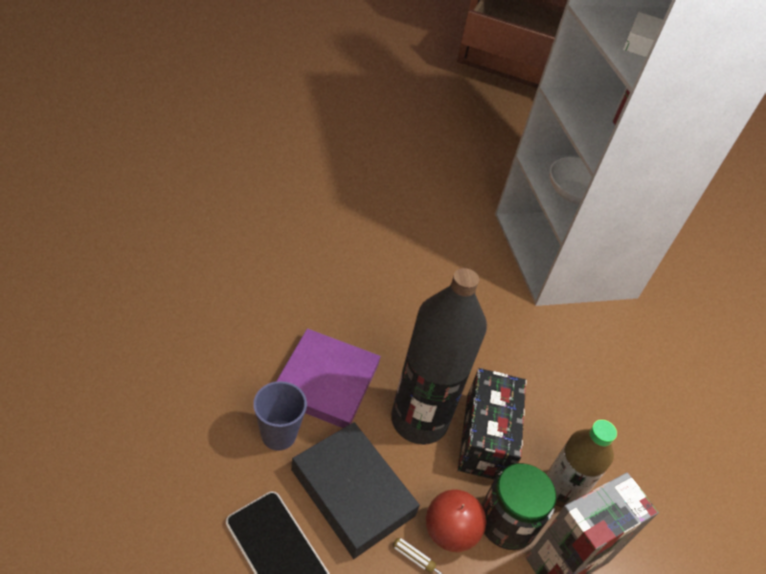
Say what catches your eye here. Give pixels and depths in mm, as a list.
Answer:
- box (593,529): 780 mm

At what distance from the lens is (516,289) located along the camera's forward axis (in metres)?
1.24

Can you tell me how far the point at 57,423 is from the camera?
952mm

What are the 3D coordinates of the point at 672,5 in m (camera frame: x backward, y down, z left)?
(-0.818, -0.332, -0.341)

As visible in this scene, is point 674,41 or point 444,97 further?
point 444,97

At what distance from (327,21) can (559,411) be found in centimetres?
120.9

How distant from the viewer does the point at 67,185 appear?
4.148ft

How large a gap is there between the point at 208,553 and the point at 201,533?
1.09 inches

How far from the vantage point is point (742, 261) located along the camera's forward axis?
137.5 centimetres

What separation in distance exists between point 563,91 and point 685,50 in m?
0.30

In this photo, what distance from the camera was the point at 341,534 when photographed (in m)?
0.88

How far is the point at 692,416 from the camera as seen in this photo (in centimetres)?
110.4

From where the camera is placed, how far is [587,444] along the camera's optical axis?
88.1 centimetres

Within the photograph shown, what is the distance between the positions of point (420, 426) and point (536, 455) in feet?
0.61

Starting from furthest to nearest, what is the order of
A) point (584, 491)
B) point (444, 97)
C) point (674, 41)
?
1. point (444, 97)
2. point (584, 491)
3. point (674, 41)

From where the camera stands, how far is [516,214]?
1369 mm

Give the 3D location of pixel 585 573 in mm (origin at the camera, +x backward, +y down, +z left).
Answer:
(-880, 363, -256)
